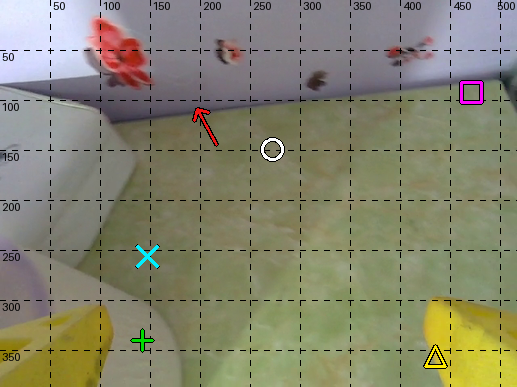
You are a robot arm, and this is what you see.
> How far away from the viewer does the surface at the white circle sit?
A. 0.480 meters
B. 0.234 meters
A
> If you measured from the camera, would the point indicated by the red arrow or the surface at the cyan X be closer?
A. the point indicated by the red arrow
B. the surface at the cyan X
B
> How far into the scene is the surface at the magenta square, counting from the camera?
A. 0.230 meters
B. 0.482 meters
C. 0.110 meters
B
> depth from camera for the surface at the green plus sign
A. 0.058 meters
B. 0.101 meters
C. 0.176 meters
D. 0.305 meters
D
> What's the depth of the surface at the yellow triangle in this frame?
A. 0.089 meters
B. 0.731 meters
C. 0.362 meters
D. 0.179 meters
A
